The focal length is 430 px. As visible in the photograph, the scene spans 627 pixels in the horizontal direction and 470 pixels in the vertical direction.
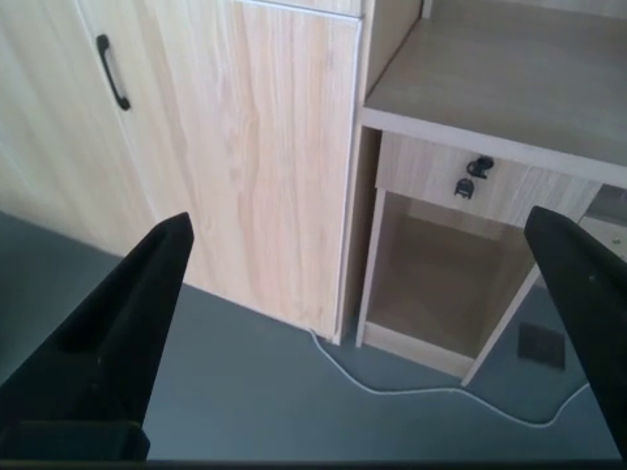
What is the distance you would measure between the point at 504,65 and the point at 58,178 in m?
0.915

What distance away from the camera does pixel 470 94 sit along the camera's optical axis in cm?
58.6

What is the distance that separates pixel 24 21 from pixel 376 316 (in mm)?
842

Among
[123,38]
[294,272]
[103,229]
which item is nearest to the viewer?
[123,38]

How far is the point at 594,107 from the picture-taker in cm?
56.9

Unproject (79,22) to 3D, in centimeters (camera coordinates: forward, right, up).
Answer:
(64.0, -34.3, 31.1)

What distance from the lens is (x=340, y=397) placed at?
0.962 m

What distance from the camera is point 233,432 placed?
0.913 metres

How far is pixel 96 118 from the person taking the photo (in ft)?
2.516

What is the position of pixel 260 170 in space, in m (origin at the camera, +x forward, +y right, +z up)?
(0.702, -0.085, 0.104)

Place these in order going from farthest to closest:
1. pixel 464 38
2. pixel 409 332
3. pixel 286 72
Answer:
pixel 409 332, pixel 464 38, pixel 286 72

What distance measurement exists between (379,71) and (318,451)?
744 millimetres

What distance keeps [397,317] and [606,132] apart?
1.863 feet

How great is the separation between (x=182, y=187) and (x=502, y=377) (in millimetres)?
821

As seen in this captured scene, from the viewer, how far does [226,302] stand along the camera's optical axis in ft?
3.627

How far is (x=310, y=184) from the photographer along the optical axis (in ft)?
2.247

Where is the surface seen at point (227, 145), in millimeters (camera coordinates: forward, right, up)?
(692, -136, 142)

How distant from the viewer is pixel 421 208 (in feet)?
3.674

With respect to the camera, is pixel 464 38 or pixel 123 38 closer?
pixel 123 38

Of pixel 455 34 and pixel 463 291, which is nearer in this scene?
pixel 455 34

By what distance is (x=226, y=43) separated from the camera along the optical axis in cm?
57.0

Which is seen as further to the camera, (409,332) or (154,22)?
(409,332)

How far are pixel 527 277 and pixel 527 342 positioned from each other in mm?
437
